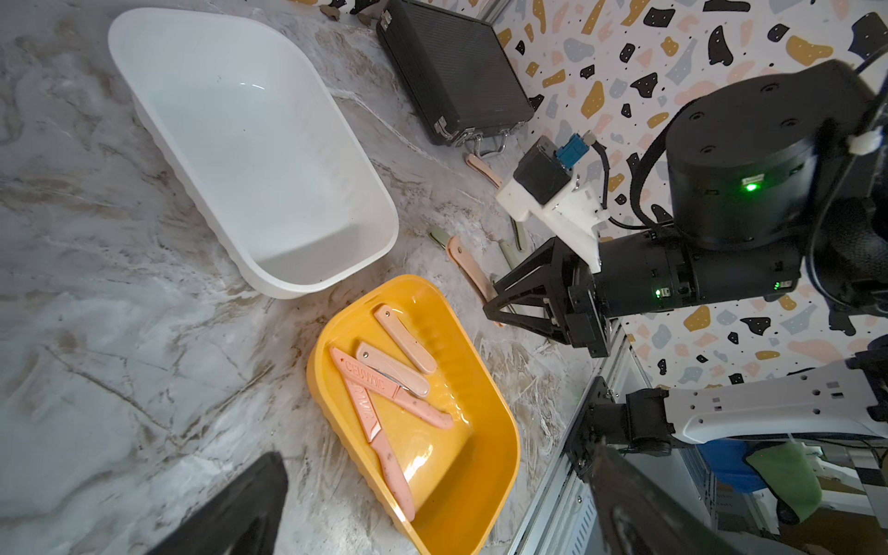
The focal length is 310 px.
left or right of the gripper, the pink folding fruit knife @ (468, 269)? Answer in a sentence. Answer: Relative to the end effector, the pink folding fruit knife @ (468, 269) falls on the right.
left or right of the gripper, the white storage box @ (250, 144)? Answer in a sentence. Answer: Relative to the end effector, the white storage box @ (250, 144) falls on the left.
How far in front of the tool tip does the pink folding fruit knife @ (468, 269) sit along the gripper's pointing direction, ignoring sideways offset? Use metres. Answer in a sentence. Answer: To be level with the pink folding fruit knife @ (468, 269), the gripper must still advance 0.371 metres.
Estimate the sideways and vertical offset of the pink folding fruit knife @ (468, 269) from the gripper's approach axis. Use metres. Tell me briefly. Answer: You'd move 0.044 metres right and 0.101 metres down.
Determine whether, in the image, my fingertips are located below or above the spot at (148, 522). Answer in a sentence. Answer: In the image, the fingertips are above the spot at (148, 522).
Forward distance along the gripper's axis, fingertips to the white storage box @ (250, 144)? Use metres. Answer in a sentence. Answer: Depth-wise, along the approach, the white storage box @ (250, 144) lies in front of the fingers by 0.288 metres.
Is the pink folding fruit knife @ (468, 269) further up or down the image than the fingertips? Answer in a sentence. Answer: The pink folding fruit knife @ (468, 269) is further up in the image.
